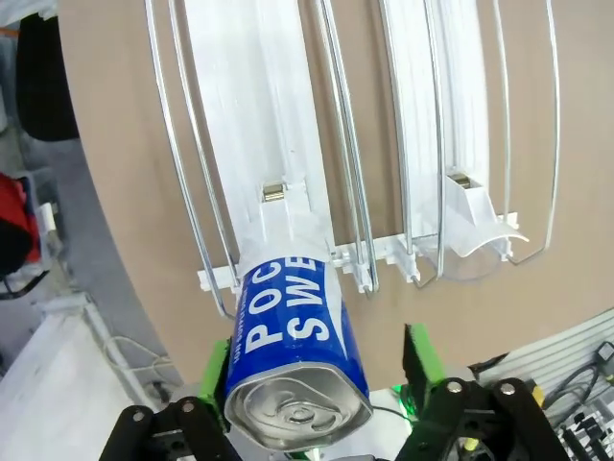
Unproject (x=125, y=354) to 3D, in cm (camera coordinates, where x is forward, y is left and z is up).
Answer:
(139.2, 83.6, -54.5)

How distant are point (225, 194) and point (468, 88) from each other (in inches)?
6.79

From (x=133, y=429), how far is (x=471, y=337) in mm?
300

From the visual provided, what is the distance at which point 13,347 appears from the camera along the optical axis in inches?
54.41

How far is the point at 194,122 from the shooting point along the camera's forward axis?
198 millimetres

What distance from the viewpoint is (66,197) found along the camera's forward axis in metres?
1.091

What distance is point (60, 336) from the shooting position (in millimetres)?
1161

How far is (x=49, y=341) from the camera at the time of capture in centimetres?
113.2

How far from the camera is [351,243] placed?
240mm

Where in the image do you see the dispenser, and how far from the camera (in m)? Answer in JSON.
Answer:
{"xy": [258, 114], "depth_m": 0.197}

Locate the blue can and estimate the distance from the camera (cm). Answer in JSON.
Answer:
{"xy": [287, 327], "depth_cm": 11.8}

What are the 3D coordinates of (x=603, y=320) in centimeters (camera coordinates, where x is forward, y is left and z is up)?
(51.7, -61.3, -17.3)

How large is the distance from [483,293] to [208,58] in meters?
0.277

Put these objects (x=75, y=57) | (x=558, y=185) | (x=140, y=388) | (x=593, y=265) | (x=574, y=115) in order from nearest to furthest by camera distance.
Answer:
(x=75, y=57) → (x=574, y=115) → (x=558, y=185) → (x=593, y=265) → (x=140, y=388)

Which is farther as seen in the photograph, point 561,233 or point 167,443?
point 561,233

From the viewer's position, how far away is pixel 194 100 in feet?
0.637

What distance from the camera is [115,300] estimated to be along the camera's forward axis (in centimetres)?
128.1

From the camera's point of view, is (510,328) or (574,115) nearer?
(574,115)

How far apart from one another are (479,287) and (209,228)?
22.2 centimetres
